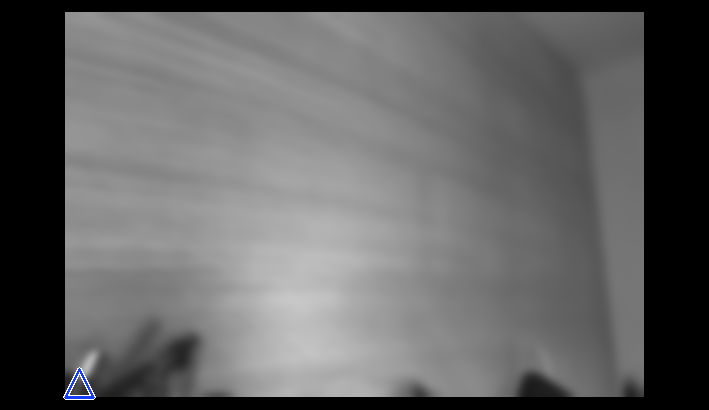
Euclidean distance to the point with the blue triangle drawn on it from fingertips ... 7.2 inches
